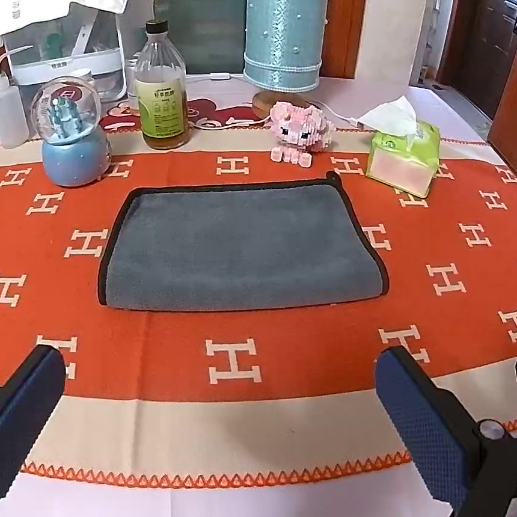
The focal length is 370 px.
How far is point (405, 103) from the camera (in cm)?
51.9
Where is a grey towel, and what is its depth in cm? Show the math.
Location: (286, 244)
Opposite edges: (103, 257), (364, 236)
Span in pixels = sqrt((364 - 103)^2 + (257 - 236)^2) = 262 px
Actual span ≈ 29.3 cm
Distance = focal length * actual span / span in pixels = 370 * 29.3 / 262 = 41.4 cm
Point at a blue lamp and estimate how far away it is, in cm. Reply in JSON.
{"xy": [286, 22], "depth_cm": 48.0}
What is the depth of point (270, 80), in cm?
55.4
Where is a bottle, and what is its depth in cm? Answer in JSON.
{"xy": [159, 73], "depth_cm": 46.6}
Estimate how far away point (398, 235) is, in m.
0.43
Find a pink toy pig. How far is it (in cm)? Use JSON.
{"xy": [303, 130], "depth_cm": 49.2}
